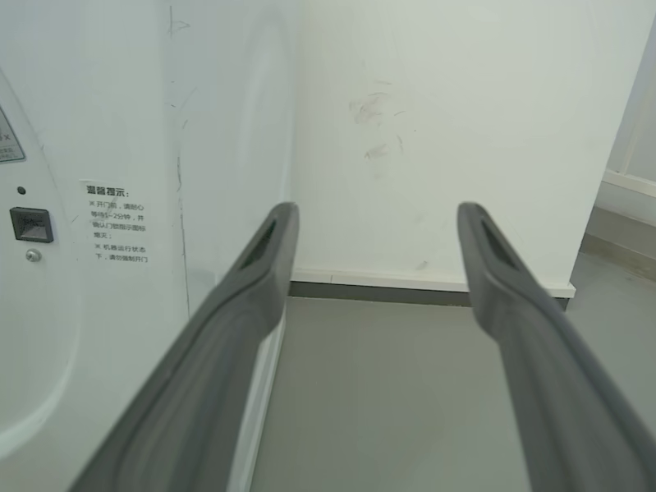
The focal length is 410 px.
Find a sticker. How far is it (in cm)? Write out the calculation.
Position in the image: (116, 222)
Edge pixels: (88, 225), (146, 219)
Size in the image = sqrt((146 - 88)**2 + (225 - 219)**2) = 58 px
True size ~ 3.4 cm
Distance = focal length * true size / size in the image = 410 * 3.4 / 58 = 24.0 cm
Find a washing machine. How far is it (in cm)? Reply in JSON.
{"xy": [73, 29], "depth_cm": 19.0}
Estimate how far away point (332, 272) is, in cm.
98.5
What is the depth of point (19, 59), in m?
0.193
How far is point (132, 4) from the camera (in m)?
0.187
